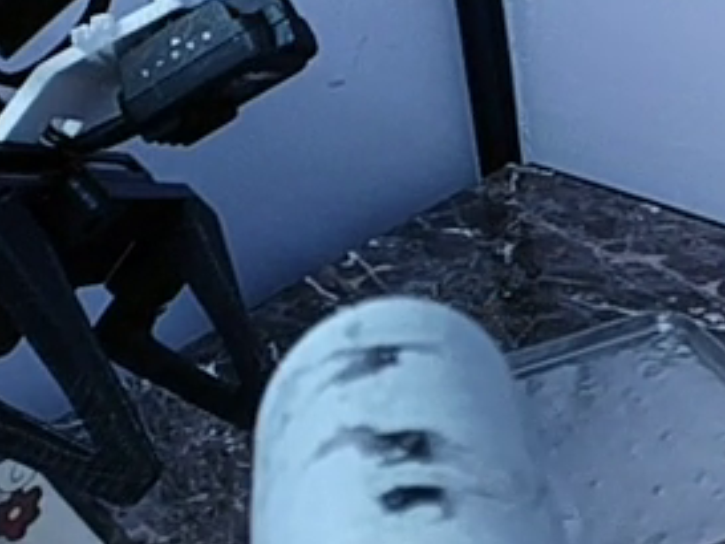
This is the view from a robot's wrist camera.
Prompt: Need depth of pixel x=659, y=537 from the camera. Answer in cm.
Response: 40.2 centimetres

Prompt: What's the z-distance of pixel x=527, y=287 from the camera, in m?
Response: 0.615 metres

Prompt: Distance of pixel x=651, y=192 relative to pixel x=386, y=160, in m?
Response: 0.224 metres

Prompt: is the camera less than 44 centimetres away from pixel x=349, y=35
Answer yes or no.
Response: no

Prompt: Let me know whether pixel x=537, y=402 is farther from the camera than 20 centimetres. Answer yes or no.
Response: yes

